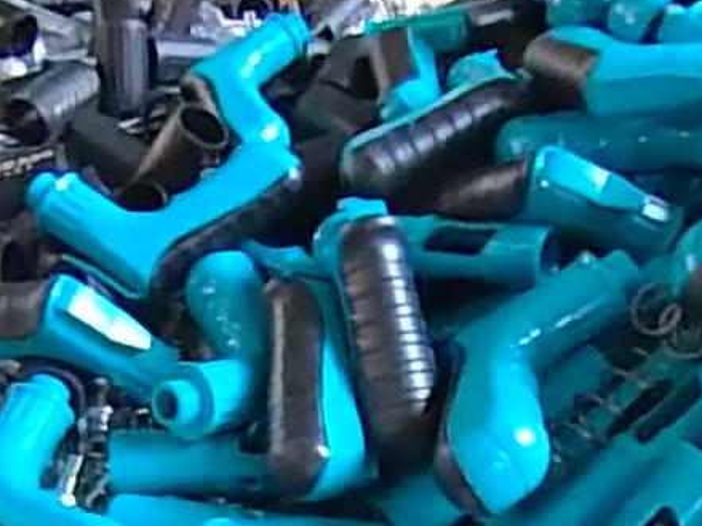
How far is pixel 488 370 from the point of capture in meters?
0.436

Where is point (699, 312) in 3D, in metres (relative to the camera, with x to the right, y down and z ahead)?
(0.130, 0.020, 0.420)

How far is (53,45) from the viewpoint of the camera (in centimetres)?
79.5

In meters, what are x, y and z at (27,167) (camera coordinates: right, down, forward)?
(-0.188, -0.055, 0.620)

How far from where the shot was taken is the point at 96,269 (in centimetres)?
55.6

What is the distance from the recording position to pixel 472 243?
536 mm

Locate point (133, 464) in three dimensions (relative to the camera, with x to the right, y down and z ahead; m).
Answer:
(-0.097, 0.089, 0.463)

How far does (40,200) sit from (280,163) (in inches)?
4.98

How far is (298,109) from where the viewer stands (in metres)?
0.679

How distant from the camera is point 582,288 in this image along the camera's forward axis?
0.469m

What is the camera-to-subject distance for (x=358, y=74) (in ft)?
2.244

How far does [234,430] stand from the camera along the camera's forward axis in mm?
463

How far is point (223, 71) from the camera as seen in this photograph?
0.680 m
